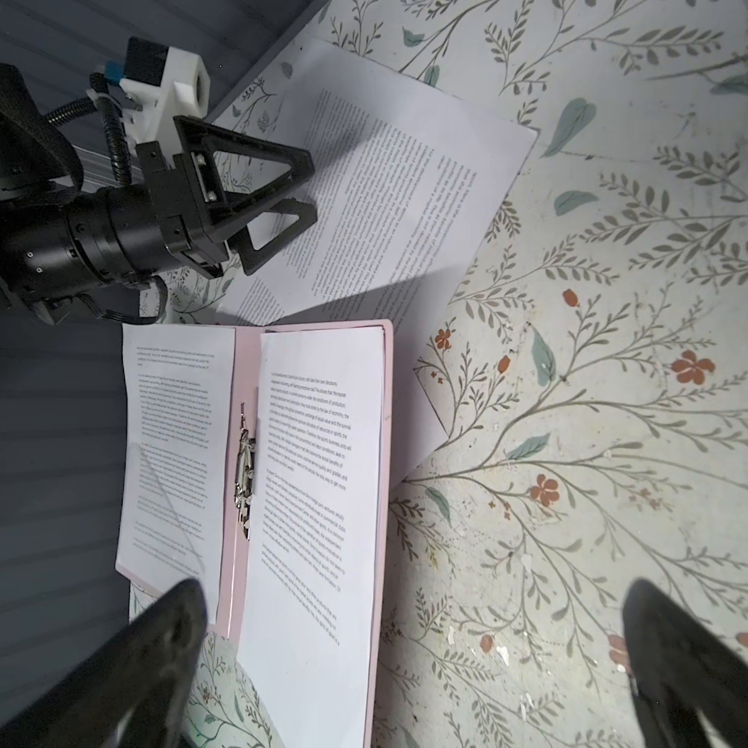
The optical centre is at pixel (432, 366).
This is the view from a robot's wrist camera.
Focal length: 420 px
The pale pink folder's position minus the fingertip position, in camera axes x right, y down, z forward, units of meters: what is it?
(-0.150, -0.061, 0.280)
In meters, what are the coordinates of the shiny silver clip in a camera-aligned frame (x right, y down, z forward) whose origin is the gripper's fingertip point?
(-0.153, 0.039, 0.280)
